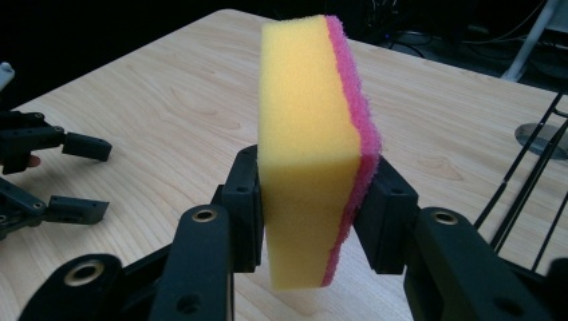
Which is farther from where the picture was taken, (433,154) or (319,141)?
(433,154)

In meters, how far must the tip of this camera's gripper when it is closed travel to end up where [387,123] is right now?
0.22

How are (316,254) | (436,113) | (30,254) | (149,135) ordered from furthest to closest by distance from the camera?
1. (149,135)
2. (436,113)
3. (30,254)
4. (316,254)

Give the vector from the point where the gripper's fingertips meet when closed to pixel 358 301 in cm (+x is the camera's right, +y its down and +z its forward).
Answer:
(4.0, 8.7, 7.8)

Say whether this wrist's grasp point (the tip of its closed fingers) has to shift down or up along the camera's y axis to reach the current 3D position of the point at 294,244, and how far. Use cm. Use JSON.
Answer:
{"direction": "down", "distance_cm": 2.1}

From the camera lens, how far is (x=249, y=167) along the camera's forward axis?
0.287 ft

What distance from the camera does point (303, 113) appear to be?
3.08 inches

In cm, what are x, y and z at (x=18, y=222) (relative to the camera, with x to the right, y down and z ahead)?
(-18.7, 4.4, 20.4)

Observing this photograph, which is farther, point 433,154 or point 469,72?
point 469,72

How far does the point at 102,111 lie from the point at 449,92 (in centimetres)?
42.5

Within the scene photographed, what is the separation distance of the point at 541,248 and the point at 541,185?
6.2 cm

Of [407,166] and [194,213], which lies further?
[407,166]

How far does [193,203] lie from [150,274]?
0.20 metres

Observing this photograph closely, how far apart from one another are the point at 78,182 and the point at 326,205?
11.95 inches

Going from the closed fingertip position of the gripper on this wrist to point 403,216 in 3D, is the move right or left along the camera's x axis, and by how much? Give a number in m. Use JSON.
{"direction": "right", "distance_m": 0.022}

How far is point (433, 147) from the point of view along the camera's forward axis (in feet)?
0.90

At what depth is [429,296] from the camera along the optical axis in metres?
0.07

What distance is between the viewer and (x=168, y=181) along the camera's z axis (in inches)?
11.08

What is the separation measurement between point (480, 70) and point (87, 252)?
1.70 m

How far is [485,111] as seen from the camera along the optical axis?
0.30m

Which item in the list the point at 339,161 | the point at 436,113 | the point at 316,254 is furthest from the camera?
the point at 436,113

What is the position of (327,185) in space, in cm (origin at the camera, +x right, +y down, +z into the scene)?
(1.2, 0.7, 7.6)

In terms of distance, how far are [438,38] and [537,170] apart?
1.68 m

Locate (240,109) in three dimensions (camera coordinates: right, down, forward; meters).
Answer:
(-0.051, -0.061, 0.347)

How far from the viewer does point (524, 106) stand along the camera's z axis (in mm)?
302

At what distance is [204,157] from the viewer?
0.979ft

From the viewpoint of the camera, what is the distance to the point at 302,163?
0.235 ft
